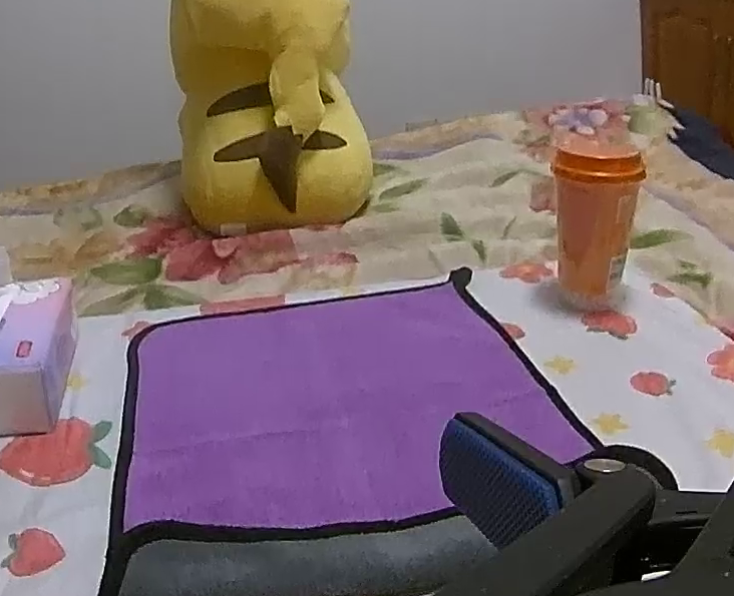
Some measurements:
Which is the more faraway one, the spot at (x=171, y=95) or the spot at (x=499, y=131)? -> The spot at (x=171, y=95)
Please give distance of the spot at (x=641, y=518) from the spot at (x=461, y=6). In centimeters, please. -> 198.3 cm
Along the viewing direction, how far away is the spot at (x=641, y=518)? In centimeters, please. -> 9.4 cm
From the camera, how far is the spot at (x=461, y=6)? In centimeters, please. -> 189.3 cm
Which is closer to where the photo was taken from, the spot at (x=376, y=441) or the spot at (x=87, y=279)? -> The spot at (x=376, y=441)
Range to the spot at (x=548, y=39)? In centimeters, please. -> 199.2 cm
